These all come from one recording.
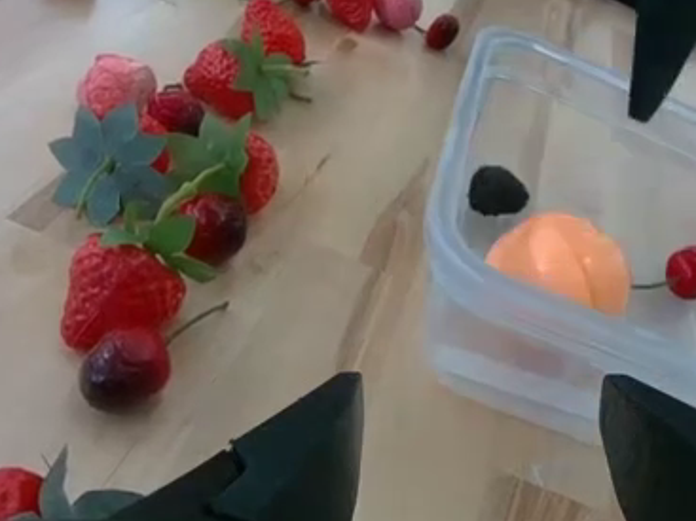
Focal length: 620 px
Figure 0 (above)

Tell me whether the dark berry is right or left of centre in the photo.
right
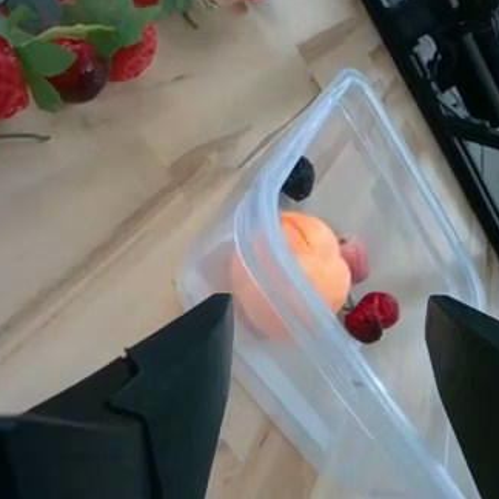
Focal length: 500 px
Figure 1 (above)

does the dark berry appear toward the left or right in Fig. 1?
left
